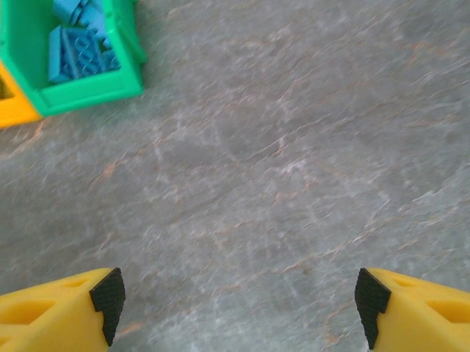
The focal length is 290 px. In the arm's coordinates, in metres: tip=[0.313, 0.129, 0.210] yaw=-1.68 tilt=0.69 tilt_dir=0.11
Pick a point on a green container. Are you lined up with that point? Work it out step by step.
Green container: at (92, 92)
Where the gripper would land if lowered vertically: (274, 250)
Gap right in the picture: about -0.186 m
Gap up in the picture: about 0.164 m
Picture right, in the arm's axes = (cos(yaw), sin(yaw)) = (cos(-1.68), sin(-1.68)) = (-0.109, -0.994)
Picture up, in the arm's axes = (-sin(yaw), cos(yaw)) = (0.994, -0.109)
Move = gap right * picture right + gap up * picture up = -0.186 * (-0.109, -0.994) + 0.164 * (0.994, -0.109) = (0.183, 0.167) m
New position = tip + move = (0.313, 0.129) + (0.183, 0.167) = (0.496, 0.296) m
Length of the move = sqrt(0.183^2 + 0.167^2) = 0.248 m
Lined up (within 0.02 m)? 0.248 >= 0.02, so no
